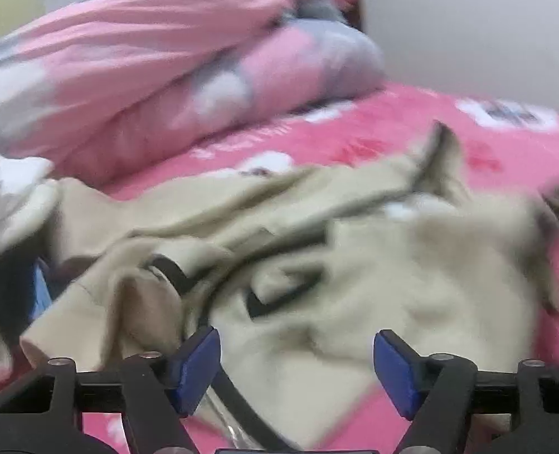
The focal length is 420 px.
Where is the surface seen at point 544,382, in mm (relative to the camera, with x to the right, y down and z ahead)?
(62, 36, 78)

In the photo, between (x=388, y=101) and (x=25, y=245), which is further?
(x=388, y=101)

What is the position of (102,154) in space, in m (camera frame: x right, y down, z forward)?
(-0.306, -0.126, 0.667)

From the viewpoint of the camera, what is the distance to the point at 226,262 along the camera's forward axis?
1.111 feet

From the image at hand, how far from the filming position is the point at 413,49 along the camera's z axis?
1.881 meters

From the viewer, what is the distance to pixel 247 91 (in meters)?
0.793

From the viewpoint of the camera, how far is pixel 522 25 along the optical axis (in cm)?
129.8

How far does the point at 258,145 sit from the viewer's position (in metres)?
0.748

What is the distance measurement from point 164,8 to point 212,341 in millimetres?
674

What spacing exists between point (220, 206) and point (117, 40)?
1.156 feet

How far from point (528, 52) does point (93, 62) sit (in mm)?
1543

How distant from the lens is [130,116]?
0.687 meters

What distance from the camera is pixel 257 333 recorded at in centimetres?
29.1

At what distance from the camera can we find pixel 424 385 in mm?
93

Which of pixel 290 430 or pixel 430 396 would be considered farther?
pixel 290 430

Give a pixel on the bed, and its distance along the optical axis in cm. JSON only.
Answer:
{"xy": [491, 133], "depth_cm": 65.4}

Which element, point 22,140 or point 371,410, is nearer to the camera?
point 371,410

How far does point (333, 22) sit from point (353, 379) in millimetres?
963
